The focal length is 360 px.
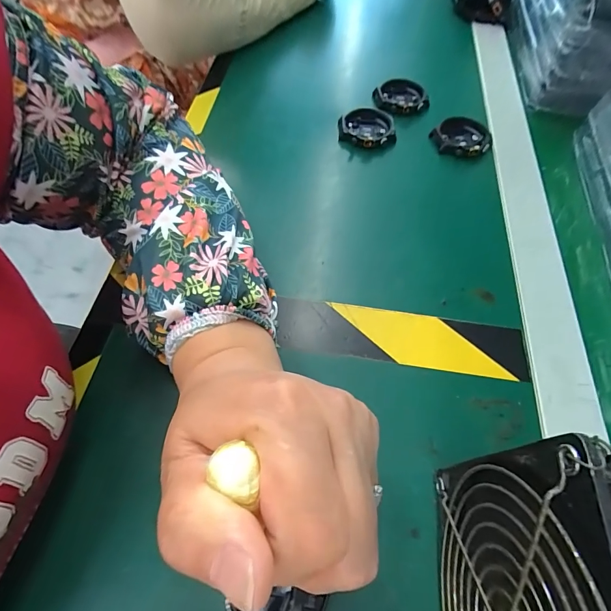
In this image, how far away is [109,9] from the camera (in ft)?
1.664

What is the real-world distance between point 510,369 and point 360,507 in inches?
7.43

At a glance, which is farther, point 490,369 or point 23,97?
point 490,369

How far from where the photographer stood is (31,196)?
0.185 m

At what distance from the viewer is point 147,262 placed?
0.617 feet

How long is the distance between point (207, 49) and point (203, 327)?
38.7cm

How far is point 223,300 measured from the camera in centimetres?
18.0

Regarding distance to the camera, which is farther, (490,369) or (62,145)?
(490,369)

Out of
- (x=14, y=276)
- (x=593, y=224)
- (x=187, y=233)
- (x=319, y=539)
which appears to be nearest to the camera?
(x=319, y=539)

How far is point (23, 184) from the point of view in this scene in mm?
178

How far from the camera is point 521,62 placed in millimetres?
459

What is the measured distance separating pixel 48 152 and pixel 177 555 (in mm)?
188

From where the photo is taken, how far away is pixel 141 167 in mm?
212

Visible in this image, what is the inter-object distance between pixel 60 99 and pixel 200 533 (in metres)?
0.202

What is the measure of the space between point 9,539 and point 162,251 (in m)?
0.143

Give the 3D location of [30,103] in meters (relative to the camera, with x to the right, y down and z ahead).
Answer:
(-0.126, -0.093, 0.167)

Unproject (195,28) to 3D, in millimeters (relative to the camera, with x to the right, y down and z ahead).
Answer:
(-117, -295, 387)

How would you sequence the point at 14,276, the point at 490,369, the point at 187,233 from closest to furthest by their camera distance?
the point at 14,276
the point at 187,233
the point at 490,369

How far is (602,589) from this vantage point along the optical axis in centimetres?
9.1

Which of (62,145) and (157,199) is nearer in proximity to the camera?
(62,145)

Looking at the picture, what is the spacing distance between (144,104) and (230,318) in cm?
14.6

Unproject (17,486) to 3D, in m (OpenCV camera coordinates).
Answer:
(-0.119, 0.075, 0.150)

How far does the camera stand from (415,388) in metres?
0.235
